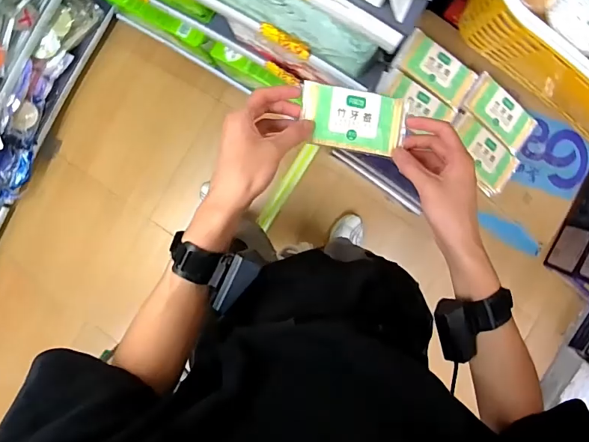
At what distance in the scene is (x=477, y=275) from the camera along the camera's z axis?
456 millimetres

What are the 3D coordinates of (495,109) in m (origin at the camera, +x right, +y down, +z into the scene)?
(0.327, -0.165, 0.670)

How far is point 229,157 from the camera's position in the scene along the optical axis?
1.499ft

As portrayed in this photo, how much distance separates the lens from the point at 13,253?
5.248 feet

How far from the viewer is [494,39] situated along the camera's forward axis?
1.684 ft

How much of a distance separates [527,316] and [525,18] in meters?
1.553

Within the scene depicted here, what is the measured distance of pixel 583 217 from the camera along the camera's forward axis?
5.209ft

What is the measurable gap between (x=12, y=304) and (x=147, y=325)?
5.154ft

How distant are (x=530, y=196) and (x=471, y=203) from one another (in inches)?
12.79

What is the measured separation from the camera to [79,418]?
0.320m

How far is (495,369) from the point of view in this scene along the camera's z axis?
0.456 meters

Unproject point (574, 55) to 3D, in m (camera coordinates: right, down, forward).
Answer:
(0.284, -0.149, 0.371)

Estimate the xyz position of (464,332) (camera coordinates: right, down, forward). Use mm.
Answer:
(183, 115, 454)

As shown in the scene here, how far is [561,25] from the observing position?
0.378 metres

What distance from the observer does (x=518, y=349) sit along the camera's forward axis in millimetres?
454
